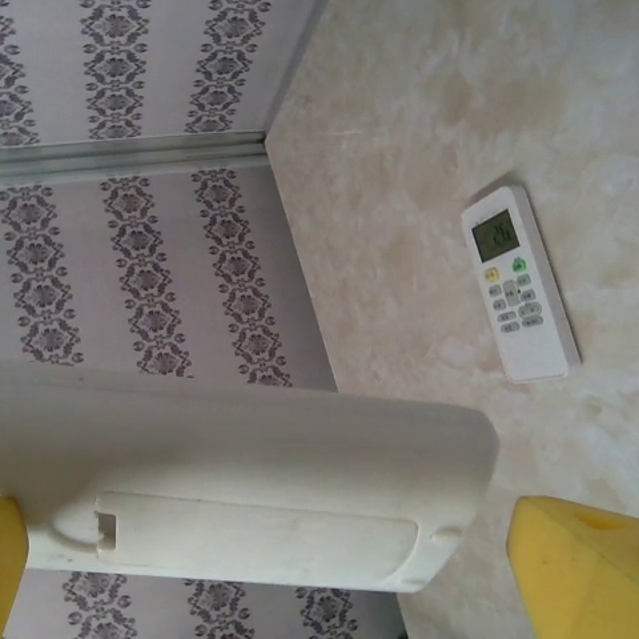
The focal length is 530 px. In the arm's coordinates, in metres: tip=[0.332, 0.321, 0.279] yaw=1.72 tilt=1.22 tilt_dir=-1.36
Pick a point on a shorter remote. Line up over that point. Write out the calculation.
Shorter remote: at (519, 280)
Going straight down, the gripper lands at: (268, 522)
Error right in the picture ≈ -0.180 m, ignoring height (the point only appears right of the landing spot because of the viewpoint)
Error up in the picture ≈ -0.068 m, ignoring height (the point only appears above the landing spot because of the viewpoint)
Picture right, in the arm's axes = (cos(yaw), sin(yaw)) = (cos(1.72), sin(1.72)) = (-0.149, 0.989)
Picture up, in the arm's axes = (-sin(yaw), cos(yaw)) = (-0.989, -0.149)
Move = error right × picture right + error up × picture up = -0.180 × (-0.149, 0.989) + (-0.068) × (-0.989, -0.149) = (0.094, -0.168) m
New position = tip + move = (0.332, 0.321) + (0.094, -0.168) = (0.426, 0.153) m
Distance to move = √(0.094² + (-0.168)²) = 0.193 m
Lined up before moving (within 0.02 m)? 0.193 ≥ 0.02, so no
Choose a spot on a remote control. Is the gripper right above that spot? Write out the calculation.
Remote control: at (238, 453)
Going straight down, the gripper lands at: (268, 522)
Error right in the picture ≈ -0.004 m
Error up in the picture ≈ 0.013 m
Picture right, in the arm's axes = (cos(yaw), sin(yaw)) = (cos(1.72), sin(1.72)) = (-0.149, 0.989)
Picture up, in the arm's axes = (-sin(yaw), cos(yaw)) = (-0.989, -0.149)
Move = error right × picture right + error up × picture up = -0.004 × (-0.149, 0.989) + 0.013 × (-0.989, -0.149) = (-0.012, -0.006) m
New position = tip + move = (0.332, 0.321) + (-0.012, -0.006) = (0.320, 0.315) m
Distance to move = √((-0.012)² + (-0.006)²) = 0.013 m
Lined up (within 0.02 m)? 0.013 < 0.02, so yes
